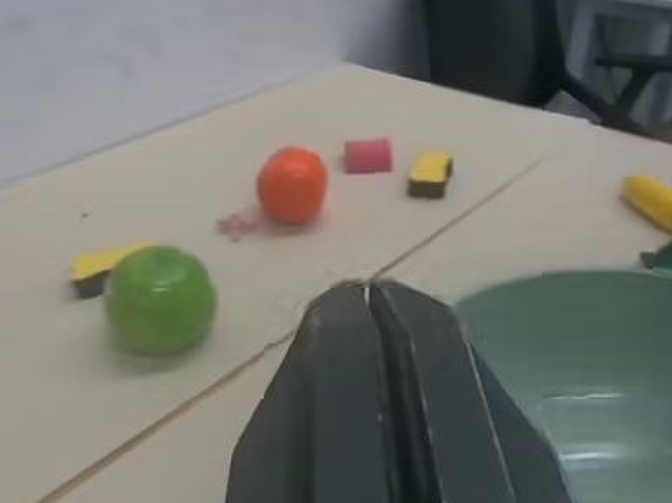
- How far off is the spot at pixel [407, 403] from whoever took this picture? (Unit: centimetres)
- 6.6 cm
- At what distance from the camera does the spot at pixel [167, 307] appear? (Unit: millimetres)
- 397 mm
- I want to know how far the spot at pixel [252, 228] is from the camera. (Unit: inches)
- 22.5 in
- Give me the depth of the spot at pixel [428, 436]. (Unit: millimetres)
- 63 mm
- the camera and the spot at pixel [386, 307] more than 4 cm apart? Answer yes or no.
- yes
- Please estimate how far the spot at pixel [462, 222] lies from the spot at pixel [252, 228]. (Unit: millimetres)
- 177 mm
